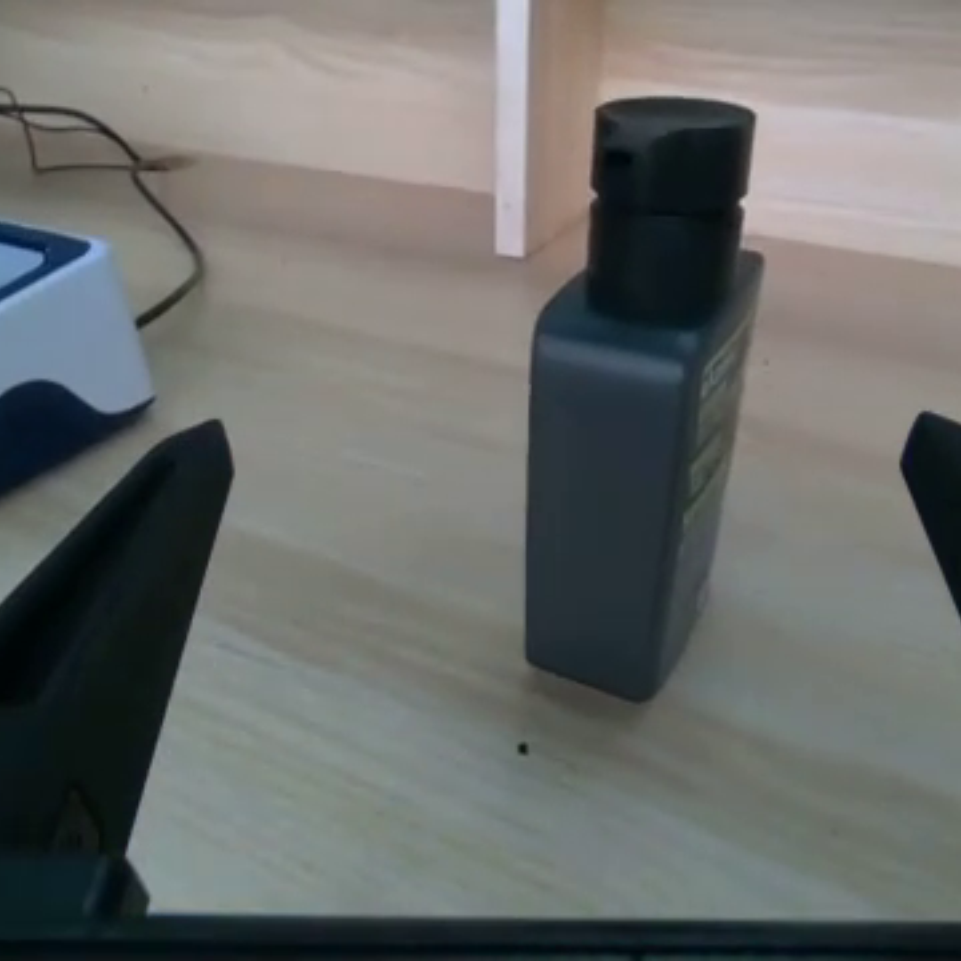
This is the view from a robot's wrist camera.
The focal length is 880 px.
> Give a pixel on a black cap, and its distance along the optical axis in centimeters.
<671, 201>, 15.4 centimeters
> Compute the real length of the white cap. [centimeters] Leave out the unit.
white cap not found
